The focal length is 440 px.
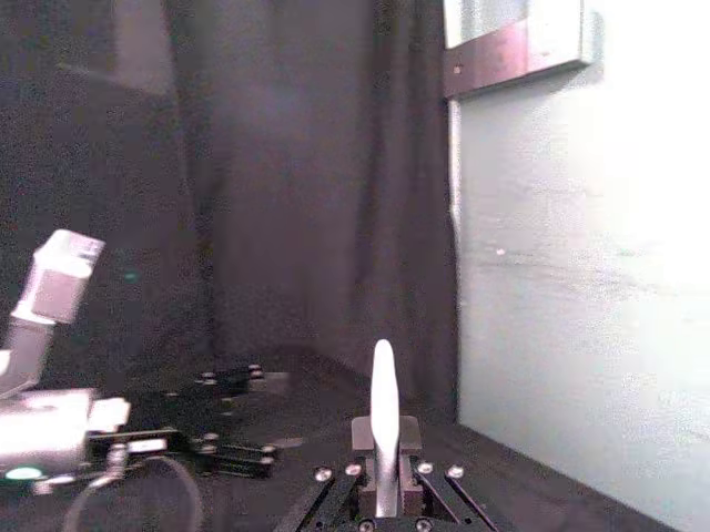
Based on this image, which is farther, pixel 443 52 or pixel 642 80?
pixel 443 52

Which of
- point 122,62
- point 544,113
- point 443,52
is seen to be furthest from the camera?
point 443,52

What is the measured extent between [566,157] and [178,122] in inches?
25.04

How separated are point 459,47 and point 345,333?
1.927ft

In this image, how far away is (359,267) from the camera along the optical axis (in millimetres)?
879

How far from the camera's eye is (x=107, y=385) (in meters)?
0.71

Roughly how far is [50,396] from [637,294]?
2.357 feet

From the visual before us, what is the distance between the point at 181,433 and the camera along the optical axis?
1.057 feet

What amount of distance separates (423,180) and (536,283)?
0.29m

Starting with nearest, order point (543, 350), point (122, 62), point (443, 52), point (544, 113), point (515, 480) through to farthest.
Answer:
point (515, 480)
point (122, 62)
point (544, 113)
point (543, 350)
point (443, 52)

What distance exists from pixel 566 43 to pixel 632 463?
64.9cm

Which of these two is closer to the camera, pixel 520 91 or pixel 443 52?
pixel 520 91

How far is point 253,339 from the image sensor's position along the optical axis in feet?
2.76

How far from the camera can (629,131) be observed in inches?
24.59

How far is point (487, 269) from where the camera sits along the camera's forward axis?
852 mm

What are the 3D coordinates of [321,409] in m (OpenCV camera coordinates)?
(-0.045, 0.195, 0.595)

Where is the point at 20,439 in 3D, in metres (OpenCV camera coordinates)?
(-0.218, 0.113, 0.283)

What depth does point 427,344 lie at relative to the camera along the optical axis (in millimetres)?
906

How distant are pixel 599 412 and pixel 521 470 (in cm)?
34.9

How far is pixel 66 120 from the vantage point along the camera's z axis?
64.4cm

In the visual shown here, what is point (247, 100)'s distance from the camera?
75.9 centimetres

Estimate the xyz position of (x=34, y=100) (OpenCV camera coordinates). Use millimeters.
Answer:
(-460, -241, 624)

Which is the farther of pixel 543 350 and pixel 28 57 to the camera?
pixel 543 350
